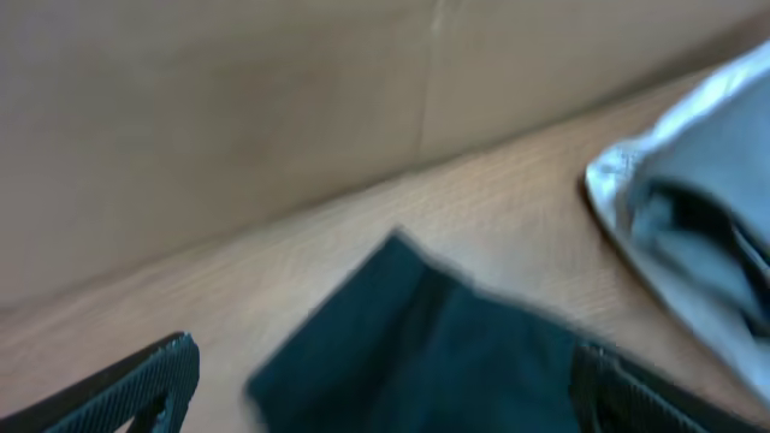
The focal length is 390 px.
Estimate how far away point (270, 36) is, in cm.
17.7
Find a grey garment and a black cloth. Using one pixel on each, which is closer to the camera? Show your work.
Grey garment: pixel (699, 187), depth ≈ 22.0 cm
Black cloth: pixel (415, 356), depth ≈ 27.1 cm
Depths: 22.0 < 27.1
Answer: grey garment
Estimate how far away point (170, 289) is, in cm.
29.3
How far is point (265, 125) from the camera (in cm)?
22.5
